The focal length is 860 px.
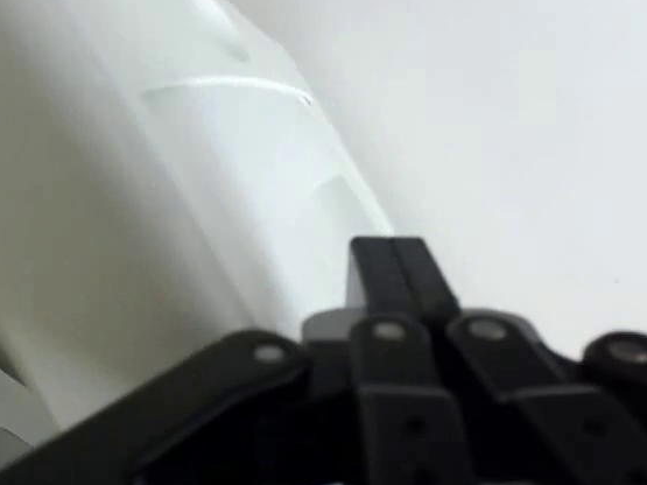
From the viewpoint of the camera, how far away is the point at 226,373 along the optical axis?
11.5 centimetres

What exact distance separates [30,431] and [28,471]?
0.38 meters

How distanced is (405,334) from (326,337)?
0.01 metres

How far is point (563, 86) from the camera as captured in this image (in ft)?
1.40

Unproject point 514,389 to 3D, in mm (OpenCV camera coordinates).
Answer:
(24, 19, 114)

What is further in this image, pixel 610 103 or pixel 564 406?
pixel 610 103

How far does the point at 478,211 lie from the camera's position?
0.44m

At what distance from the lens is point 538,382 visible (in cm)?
11.6

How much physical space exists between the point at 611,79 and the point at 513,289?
11.1 centimetres

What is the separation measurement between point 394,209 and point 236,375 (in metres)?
0.33

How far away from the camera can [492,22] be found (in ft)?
1.40

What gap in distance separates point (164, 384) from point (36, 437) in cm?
36.3

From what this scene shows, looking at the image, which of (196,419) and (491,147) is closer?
(196,419)

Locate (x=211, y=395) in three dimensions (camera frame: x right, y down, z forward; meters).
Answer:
(-0.015, 0.020, 0.110)

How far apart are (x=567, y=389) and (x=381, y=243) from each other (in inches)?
2.53

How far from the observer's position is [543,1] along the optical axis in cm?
42.1

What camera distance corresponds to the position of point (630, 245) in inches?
17.16

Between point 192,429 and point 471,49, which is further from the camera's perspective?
point 471,49

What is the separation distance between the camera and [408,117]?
1.430 feet

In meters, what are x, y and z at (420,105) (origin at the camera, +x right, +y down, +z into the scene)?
(0.048, -0.069, 0.435)

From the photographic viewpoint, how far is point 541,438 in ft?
0.33
